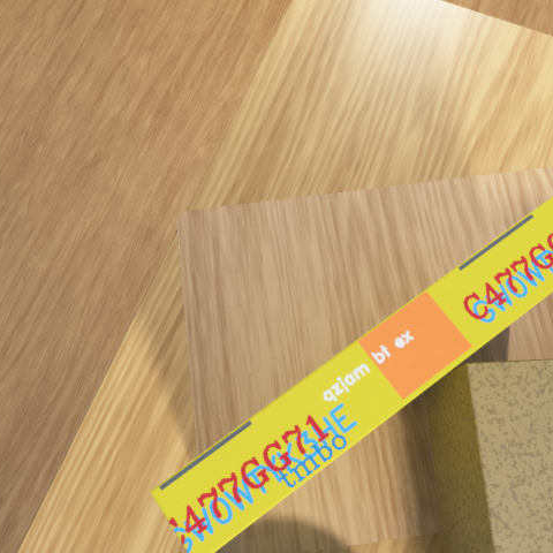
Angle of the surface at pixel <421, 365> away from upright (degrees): 90
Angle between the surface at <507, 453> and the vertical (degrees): 90
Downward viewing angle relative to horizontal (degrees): 72
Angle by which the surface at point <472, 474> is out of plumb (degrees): 0
